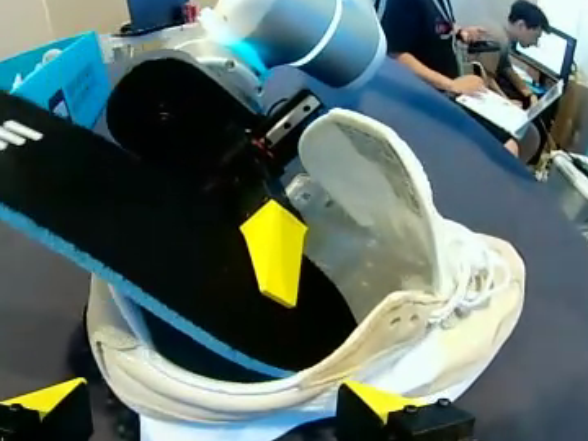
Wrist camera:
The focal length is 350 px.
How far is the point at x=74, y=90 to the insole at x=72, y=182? 42.0 centimetres or so.
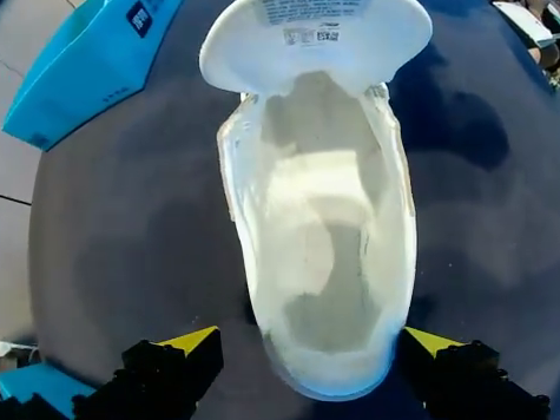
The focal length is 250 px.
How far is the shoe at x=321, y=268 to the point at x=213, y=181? 12.5 centimetres or so.
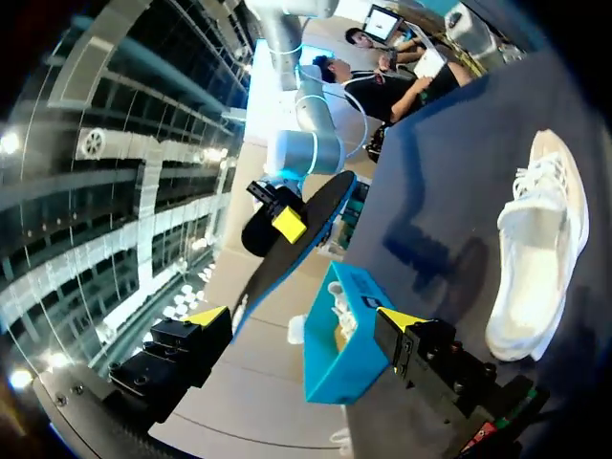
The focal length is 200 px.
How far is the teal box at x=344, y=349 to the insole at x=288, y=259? 28.6 centimetres or so.
